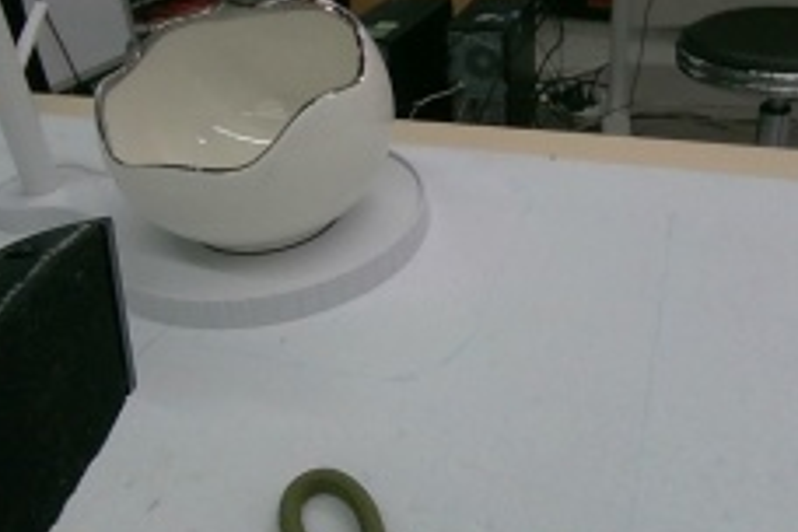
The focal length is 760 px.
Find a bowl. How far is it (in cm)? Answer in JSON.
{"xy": [243, 103], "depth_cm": 40.3}
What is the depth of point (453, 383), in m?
0.29
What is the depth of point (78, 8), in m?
1.96
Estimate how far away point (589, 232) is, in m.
0.37
